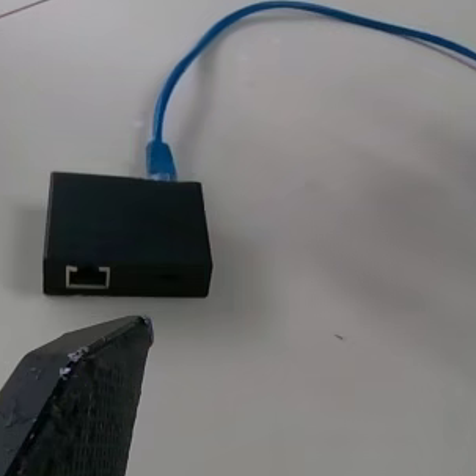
The estimated depth of the small black box from the camera is 0.209 meters.
The small black box measures 0.053 meters across.
